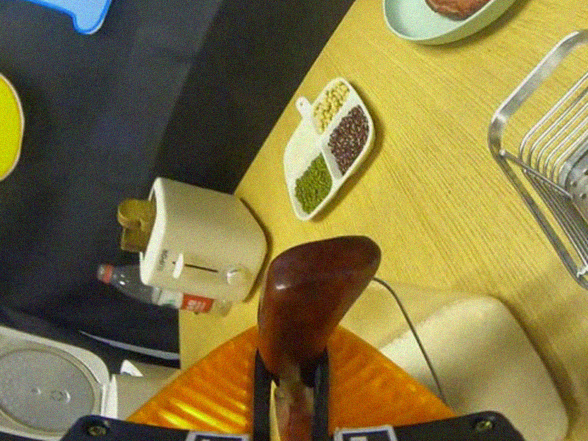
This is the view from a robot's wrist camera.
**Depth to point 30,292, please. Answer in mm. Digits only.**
857

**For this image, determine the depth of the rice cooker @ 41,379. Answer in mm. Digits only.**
474

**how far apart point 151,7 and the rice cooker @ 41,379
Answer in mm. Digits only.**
683

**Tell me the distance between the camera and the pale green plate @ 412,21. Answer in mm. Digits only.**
347

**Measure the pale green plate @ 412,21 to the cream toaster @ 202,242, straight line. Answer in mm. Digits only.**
398

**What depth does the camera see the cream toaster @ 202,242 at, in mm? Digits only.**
508

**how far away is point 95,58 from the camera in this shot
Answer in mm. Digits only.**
530

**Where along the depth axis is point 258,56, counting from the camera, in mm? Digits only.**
565

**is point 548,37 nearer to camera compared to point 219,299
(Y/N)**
Y.

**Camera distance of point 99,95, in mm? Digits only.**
578

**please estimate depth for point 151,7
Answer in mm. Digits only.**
485

